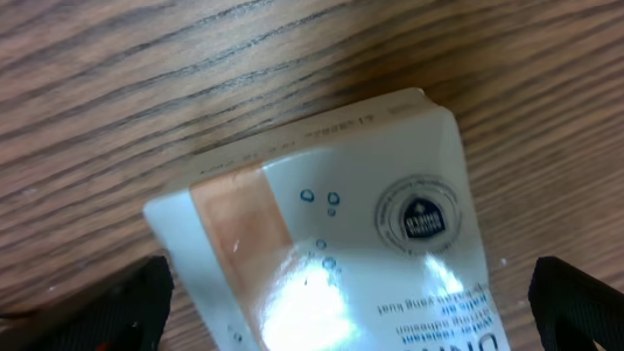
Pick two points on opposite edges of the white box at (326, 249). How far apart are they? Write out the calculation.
True size ≈ 7.6 cm
Endpoints: (183, 283), (473, 215)
Size in the image = √((473 - 183)² + (283 - 215)²) = 298 px
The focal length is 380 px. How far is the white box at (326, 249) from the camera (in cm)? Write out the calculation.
Depth = focal length · true size / size in the image = 380 · 7.6 / 298 = 9.7 cm
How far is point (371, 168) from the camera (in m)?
0.09
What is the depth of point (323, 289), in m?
0.10
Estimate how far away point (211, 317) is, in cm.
10.1
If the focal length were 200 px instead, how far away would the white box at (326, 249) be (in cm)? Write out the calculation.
Depth = focal length · true size / size in the image = 200 · 7.6 / 298 = 5.1 cm
